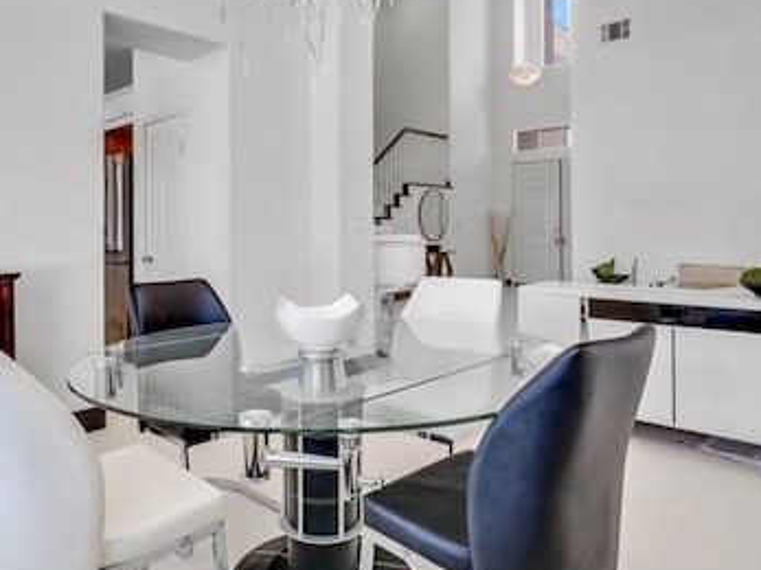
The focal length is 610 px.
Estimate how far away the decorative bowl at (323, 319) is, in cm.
185.3
